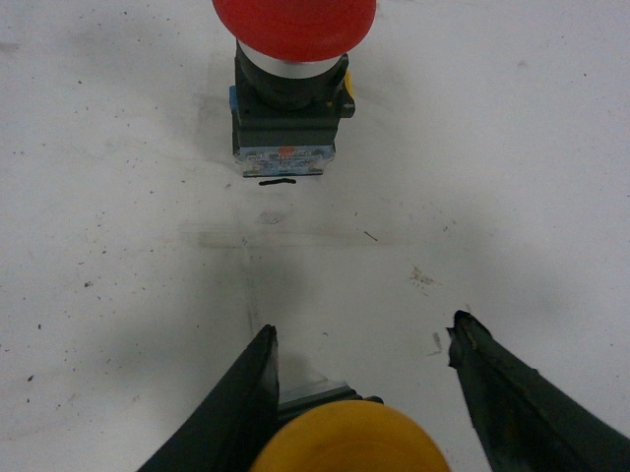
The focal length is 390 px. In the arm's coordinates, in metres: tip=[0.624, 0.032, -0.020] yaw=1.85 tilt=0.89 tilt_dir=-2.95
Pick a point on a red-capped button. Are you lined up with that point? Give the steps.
Red-capped button: pixel (289, 29)
Going straight down, the gripper lands at: (320, 346)
Offset right in the image ≈ -0.019 m
Offset up in the image ≈ 0.062 m
Image right, in the arm's axes = (cos(yaw), sin(yaw)) = (cos(1.85), sin(1.85)) = (-0.276, 0.961)
Image up, in the arm's axes = (-sin(yaw), cos(yaw)) = (-0.961, -0.276)
Move = offset right * image right + offset up * image up = -0.019 * (-0.276, 0.961) + 0.062 * (-0.961, -0.276) = (-0.054, -0.035) m
New position = tip + move = (0.624, 0.032) + (-0.054, -0.035) = (0.570, -0.003) m
Length of the move = sqrt((-0.054)^2 + (-0.035)^2) = 0.064 m
Lined up (within 0.02 m)? 0.064 >= 0.02, so no
